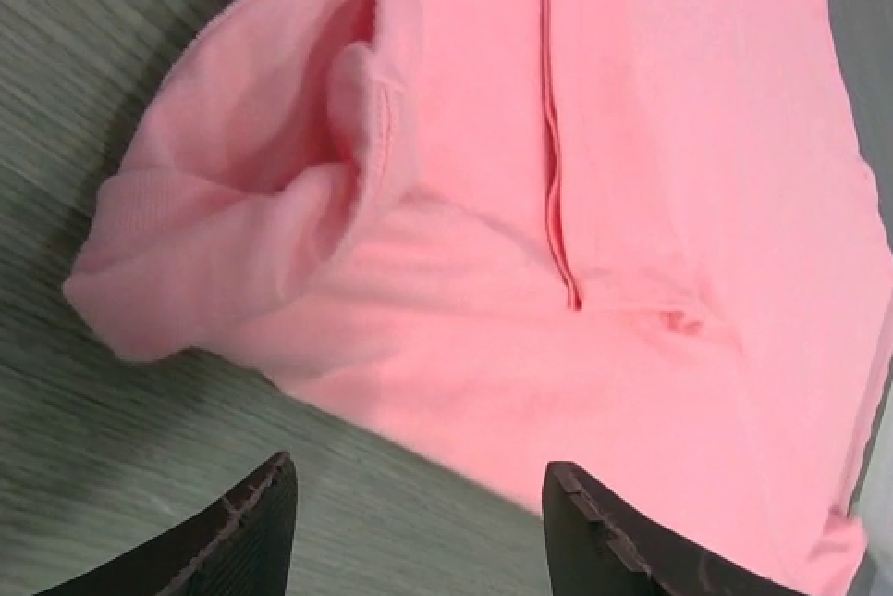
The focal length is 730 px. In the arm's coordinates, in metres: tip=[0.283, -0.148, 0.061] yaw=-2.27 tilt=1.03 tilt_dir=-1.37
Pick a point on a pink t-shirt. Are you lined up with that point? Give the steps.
Pink t-shirt: pixel (588, 186)
Spot straight below the gripper: (286, 445)
Gap right in the picture ≈ 0.118 m
Gap up in the picture ≈ 0.074 m
Picture right, in the arm's axes = (cos(yaw), sin(yaw)) = (cos(-2.27), sin(-2.27)) = (-0.644, -0.765)
Picture up, in the arm's axes = (-sin(yaw), cos(yaw)) = (0.765, -0.644)
Move = gap right × picture right + gap up × picture up = 0.118 × (-0.644, -0.765) + 0.074 × (0.765, -0.644) = (-0.019, -0.138) m
Target = tip + move = (0.283, -0.148) + (-0.019, -0.138) = (0.264, -0.286) m
Length of the move = √((-0.019)² + (-0.138)²) = 0.139 m
Lined up (within 0.02 m)? 0.139 ≥ 0.02, so no
